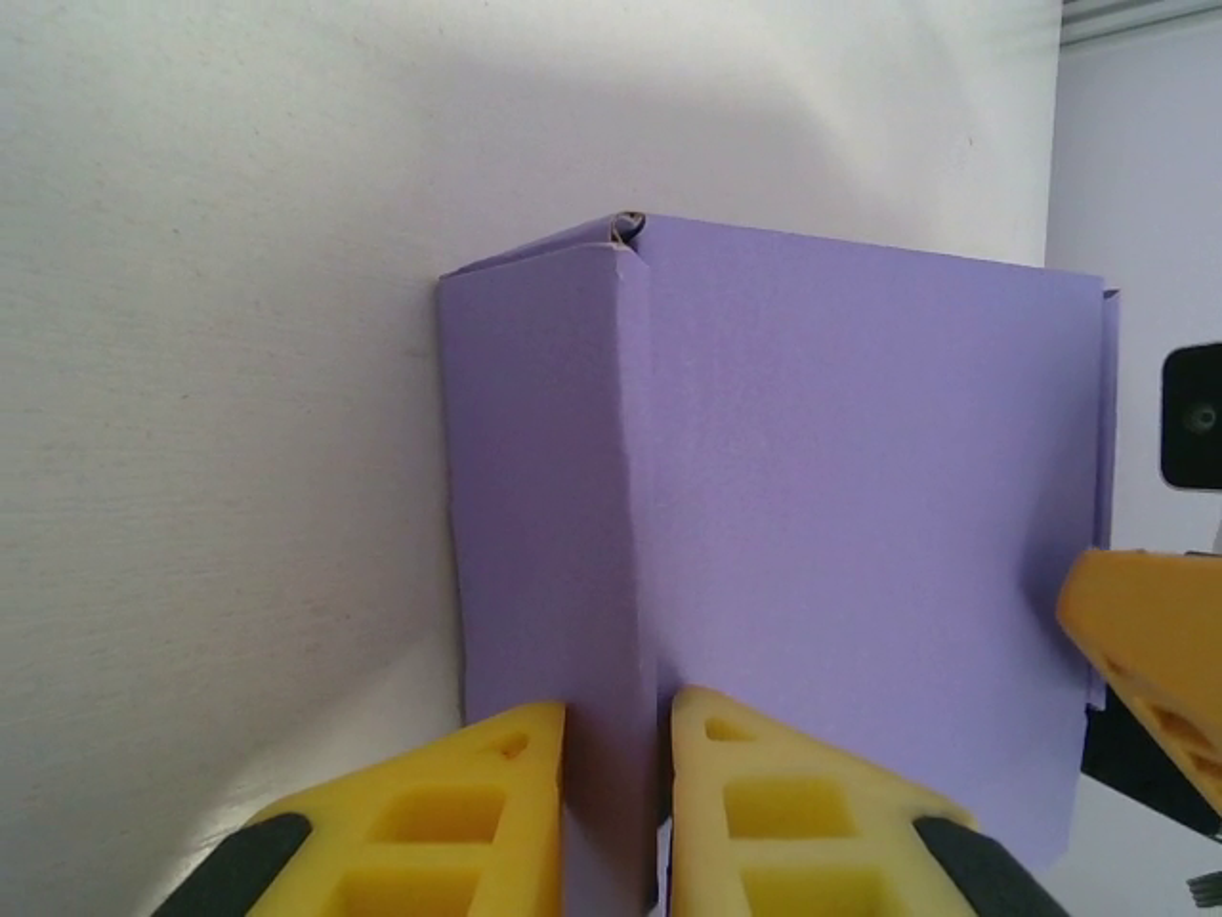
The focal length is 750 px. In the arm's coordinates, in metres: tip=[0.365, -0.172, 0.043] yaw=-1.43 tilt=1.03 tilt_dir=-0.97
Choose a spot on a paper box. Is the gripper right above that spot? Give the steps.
Paper box: at (860, 497)
Going straight down, the gripper lands at: (462, 689)
Gap right in the image ~ 0.041 m
Gap up in the image ~ 0.026 m
Image right, in the arm's axes = (cos(yaw), sin(yaw)) = (cos(-1.43), sin(-1.43)) = (0.140, -0.990)
Image up, in the arm's axes = (-sin(yaw), cos(yaw)) = (0.990, 0.140)
Move = gap right * image right + gap up * image up = 0.041 * (0.140, -0.990) + 0.026 * (0.990, 0.140) = (0.031, -0.037) m
Goal = tip + move = (0.365, -0.172) + (0.031, -0.037) = (0.396, -0.209) m
Distance to move = sqrt(0.031**2 + (-0.037)**2) = 0.048 m
Lined up (within 0.02 m)? 0.048 >= 0.02, so no
